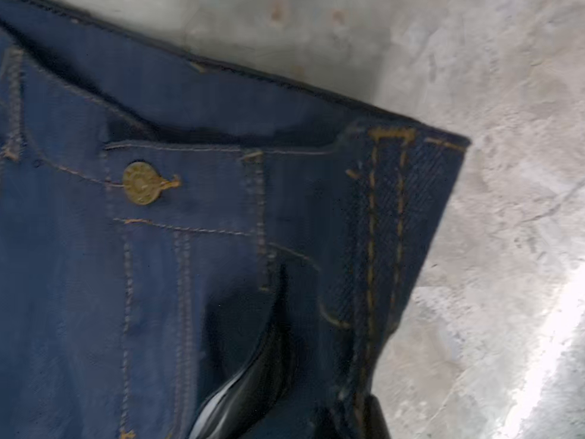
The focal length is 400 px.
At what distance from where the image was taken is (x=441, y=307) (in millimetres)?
183

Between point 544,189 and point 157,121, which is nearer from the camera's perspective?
point 544,189

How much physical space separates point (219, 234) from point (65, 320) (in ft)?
0.436

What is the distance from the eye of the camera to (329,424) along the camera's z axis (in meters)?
0.085

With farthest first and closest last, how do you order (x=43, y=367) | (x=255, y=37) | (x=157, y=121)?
(x=43, y=367), (x=157, y=121), (x=255, y=37)

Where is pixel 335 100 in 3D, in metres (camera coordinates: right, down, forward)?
(0.019, -0.048, 0.168)

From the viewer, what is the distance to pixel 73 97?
0.708 feet

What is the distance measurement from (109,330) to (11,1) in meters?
0.174

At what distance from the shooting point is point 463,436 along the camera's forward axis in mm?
201

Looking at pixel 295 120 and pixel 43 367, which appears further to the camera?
pixel 43 367

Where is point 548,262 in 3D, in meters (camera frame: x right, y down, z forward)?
(0.108, 0.017, 0.158)

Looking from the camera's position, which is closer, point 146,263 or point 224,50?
point 224,50

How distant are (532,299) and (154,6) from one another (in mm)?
212

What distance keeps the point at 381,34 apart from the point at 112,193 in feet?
0.516

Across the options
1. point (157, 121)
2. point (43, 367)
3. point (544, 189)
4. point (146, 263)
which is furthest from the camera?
point (43, 367)

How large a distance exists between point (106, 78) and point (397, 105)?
14.6cm

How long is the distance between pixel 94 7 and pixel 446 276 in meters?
0.209

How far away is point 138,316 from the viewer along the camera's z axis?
9.54 inches

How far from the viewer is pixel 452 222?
168 mm

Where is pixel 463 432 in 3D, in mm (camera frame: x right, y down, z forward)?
(87, 99, 200)

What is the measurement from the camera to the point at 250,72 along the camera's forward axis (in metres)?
0.180

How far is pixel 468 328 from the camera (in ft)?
0.595

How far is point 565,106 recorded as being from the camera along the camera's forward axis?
138mm
